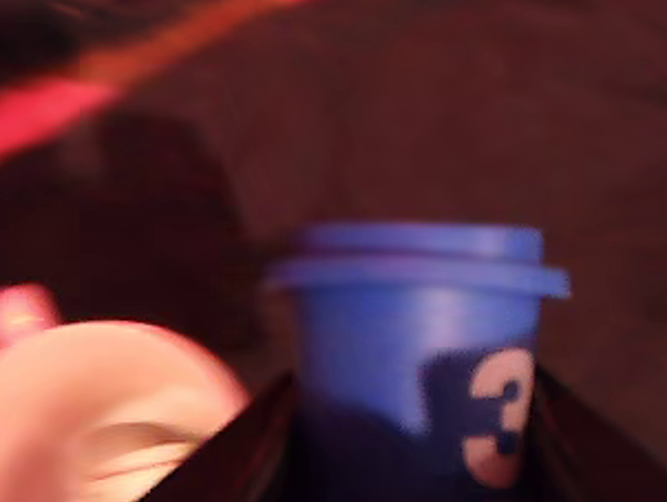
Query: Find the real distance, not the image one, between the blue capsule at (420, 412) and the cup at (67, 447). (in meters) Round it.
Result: 0.21 m
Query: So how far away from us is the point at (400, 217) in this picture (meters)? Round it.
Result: 0.37 m
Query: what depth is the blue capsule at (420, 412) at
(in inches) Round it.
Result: 4 in
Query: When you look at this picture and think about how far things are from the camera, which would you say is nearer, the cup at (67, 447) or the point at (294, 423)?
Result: the point at (294, 423)
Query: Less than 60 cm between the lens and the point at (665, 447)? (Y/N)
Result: Y
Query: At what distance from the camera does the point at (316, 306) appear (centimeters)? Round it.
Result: 11 cm
